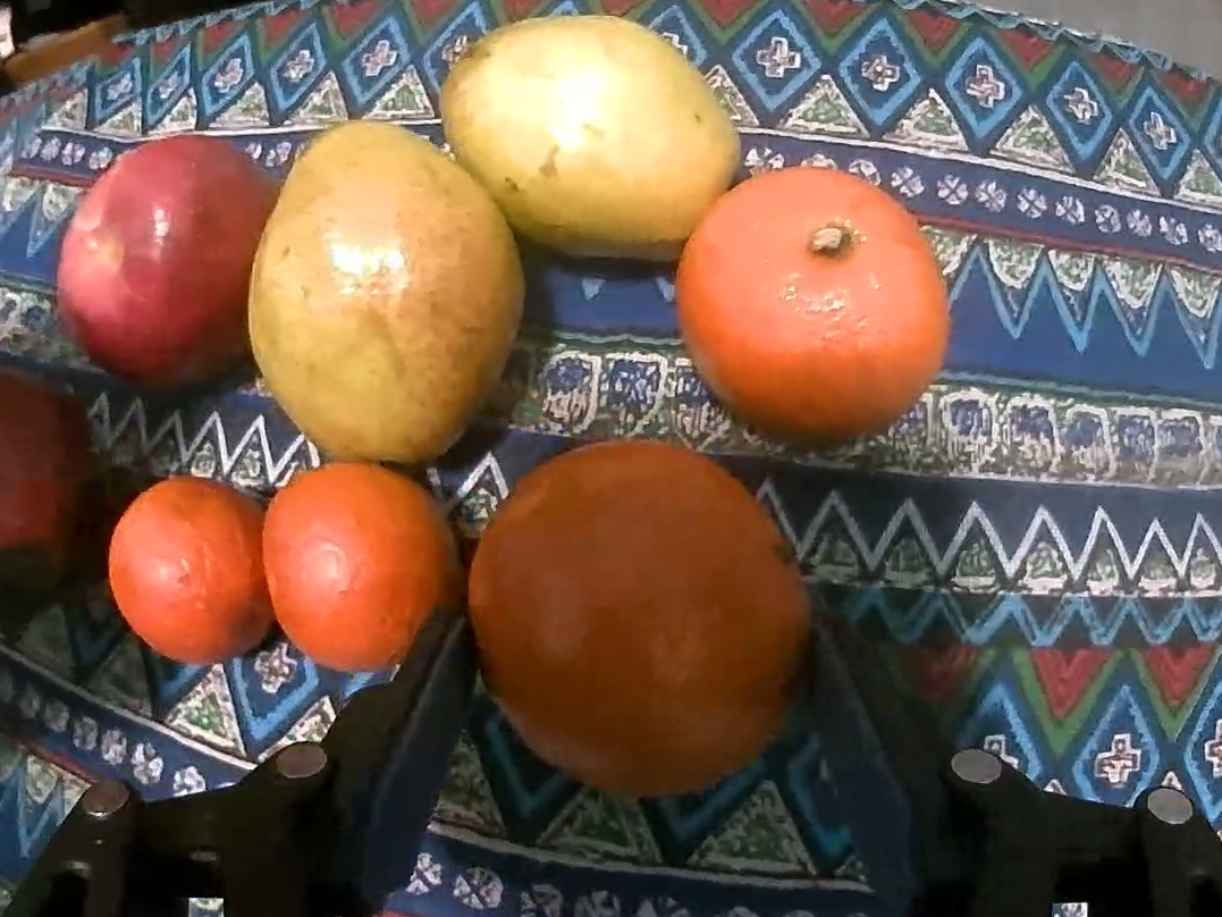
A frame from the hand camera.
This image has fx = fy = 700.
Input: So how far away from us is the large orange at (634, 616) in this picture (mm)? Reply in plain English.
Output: From the lens, the large orange at (634, 616) is about 101 millimetres away.
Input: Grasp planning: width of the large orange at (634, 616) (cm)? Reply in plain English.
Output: The width across the large orange at (634, 616) works out to 5.5 centimetres.
